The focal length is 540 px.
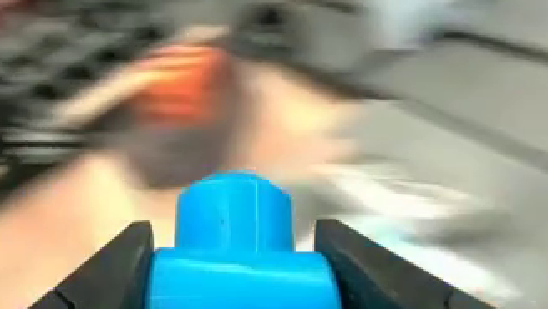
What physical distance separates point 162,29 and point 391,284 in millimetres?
2562

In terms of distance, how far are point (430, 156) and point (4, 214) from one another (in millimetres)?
528

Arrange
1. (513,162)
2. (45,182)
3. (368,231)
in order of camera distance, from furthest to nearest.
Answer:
(45,182) > (368,231) > (513,162)

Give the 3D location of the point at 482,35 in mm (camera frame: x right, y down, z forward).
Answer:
(803, -469, 2302)

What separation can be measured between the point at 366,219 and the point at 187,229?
304mm

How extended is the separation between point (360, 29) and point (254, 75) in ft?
6.89

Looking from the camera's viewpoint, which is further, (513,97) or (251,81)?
(513,97)

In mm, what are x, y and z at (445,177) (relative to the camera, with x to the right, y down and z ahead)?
(120, 17, 417)

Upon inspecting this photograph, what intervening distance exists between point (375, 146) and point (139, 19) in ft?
7.20

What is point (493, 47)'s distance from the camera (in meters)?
2.22

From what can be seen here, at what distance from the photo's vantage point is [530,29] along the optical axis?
7.349 ft

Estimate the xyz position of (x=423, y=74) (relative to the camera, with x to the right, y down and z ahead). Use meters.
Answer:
(0.567, -0.313, 2.237)

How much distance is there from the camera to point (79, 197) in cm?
63.1

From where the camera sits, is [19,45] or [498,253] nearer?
[498,253]

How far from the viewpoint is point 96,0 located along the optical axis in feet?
7.63

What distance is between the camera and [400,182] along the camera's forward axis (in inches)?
16.90

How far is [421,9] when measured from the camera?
2.33 metres

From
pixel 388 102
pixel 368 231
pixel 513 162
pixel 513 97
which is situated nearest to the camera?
pixel 513 162

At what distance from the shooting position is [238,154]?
0.59 meters

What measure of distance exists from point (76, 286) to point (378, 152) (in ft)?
1.31

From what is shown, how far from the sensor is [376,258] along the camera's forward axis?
8.9 centimetres

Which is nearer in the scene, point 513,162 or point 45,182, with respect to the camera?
point 513,162

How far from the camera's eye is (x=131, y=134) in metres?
0.65
